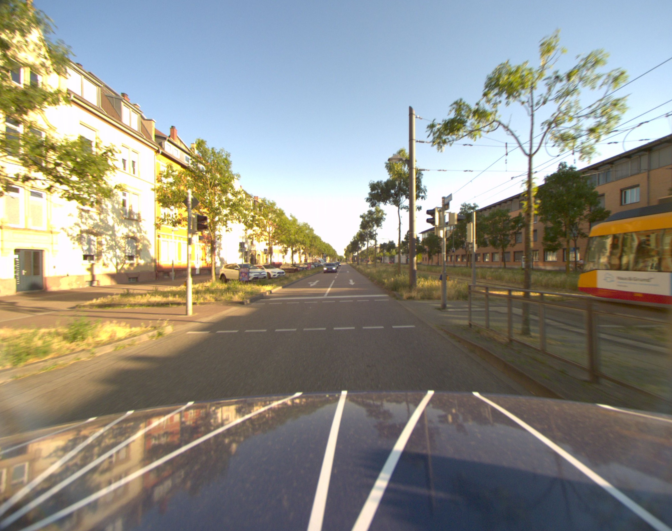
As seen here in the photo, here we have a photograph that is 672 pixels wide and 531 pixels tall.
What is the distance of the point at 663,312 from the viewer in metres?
7.67

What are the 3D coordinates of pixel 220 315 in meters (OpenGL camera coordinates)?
(-3.78, -1.66, -8.60)

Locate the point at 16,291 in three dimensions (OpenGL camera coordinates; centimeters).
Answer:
(-1631, -134, -1373)

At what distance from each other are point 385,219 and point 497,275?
1336 cm

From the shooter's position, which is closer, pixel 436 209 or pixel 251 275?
pixel 436 209

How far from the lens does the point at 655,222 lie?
719 cm

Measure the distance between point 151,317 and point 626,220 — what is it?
1640 centimetres

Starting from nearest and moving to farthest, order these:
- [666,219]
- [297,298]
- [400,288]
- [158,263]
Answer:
[666,219] → [400,288] → [297,298] → [158,263]

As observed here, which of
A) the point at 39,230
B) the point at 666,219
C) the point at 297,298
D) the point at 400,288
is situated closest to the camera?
the point at 666,219

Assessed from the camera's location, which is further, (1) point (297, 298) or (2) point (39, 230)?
(2) point (39, 230)

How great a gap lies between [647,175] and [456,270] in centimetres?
2316

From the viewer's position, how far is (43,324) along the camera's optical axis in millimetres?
8353

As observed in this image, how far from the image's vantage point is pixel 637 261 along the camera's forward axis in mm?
7709

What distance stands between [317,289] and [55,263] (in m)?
15.4

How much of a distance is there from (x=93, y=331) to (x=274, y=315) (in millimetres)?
4340

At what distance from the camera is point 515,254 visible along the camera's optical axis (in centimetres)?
4851

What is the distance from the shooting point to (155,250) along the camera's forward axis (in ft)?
77.3

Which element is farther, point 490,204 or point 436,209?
point 490,204

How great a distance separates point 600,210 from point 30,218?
46263 millimetres

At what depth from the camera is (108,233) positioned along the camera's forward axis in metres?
19.1

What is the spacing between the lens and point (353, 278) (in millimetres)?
23857

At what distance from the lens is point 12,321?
29.2ft

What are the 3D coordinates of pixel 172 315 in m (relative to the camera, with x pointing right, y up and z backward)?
(-5.51, -1.71, -8.93)
